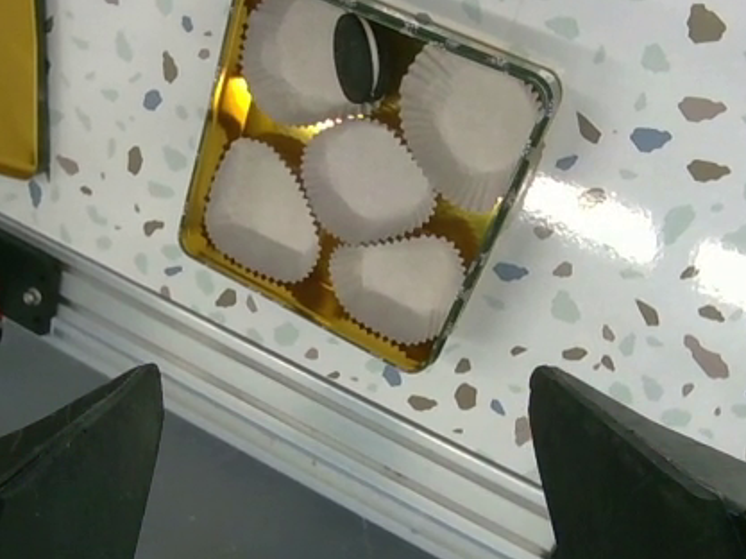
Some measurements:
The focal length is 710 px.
if the hand moves 54 centimeters straight ahead, does it still fall short of the tray at (235, 117)
=> No.
How far do I shift left or right to line up with the tray at (235, 117)? Answer in a sentence.
=> The left-right offset of the tray at (235, 117) with respect to the end effector is 6.6 centimeters to the left.
